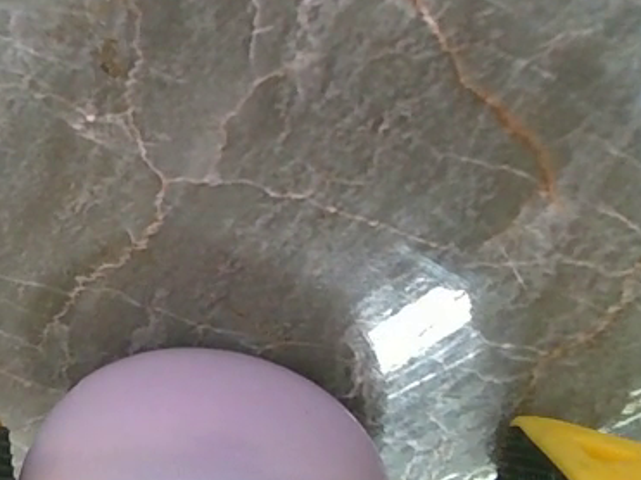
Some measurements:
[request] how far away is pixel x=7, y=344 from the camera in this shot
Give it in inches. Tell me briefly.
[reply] That's 3.6 inches.
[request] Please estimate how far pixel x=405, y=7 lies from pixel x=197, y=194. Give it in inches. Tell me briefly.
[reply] It's about 1.2 inches.
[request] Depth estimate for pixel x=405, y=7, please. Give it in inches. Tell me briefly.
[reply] About 2.6 inches.
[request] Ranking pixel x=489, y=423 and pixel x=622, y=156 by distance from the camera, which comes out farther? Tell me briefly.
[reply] Pixel x=489, y=423 is deeper.
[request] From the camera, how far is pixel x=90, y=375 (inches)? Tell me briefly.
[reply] That's 3.5 inches.
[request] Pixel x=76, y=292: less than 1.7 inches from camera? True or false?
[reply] False
